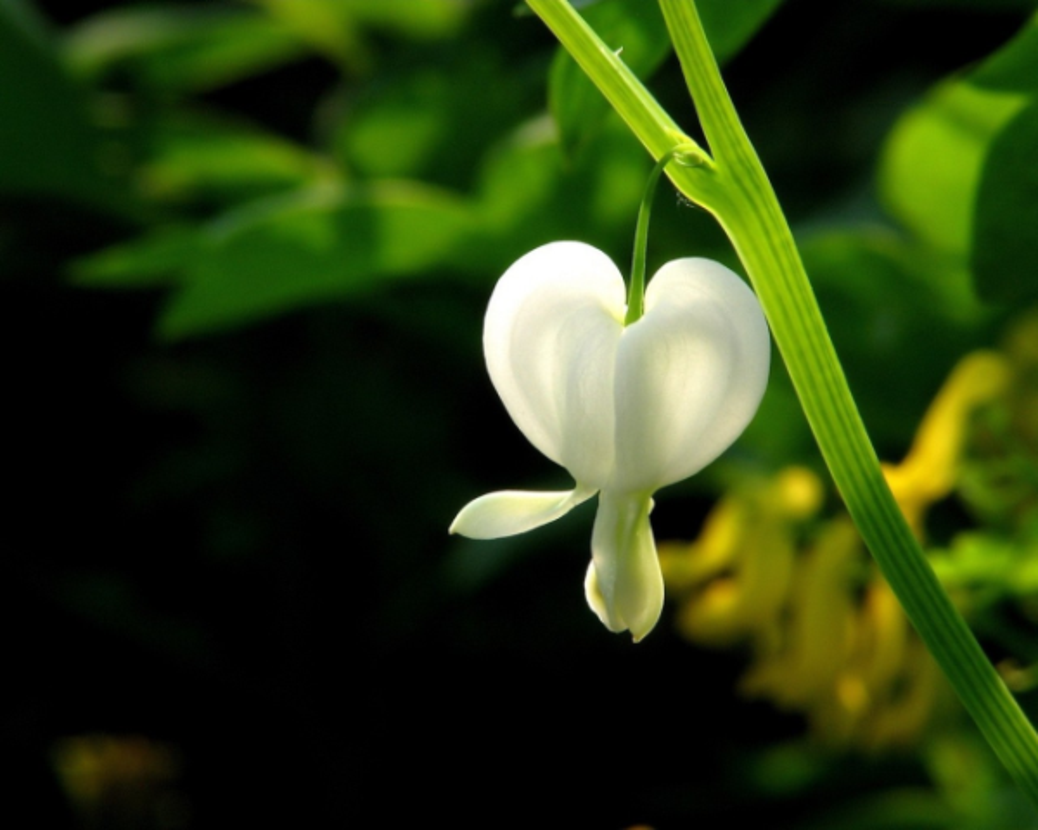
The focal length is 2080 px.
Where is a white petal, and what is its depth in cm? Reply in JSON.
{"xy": [559, 353], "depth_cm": 14.6}
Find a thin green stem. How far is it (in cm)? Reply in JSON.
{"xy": [642, 229], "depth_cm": 14.0}
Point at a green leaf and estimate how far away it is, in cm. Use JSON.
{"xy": [312, 253], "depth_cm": 26.1}
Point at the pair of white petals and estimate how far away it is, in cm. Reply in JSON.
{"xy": [620, 402], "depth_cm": 14.3}
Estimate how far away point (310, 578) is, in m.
0.363
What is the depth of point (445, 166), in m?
0.326
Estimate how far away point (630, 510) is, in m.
0.146
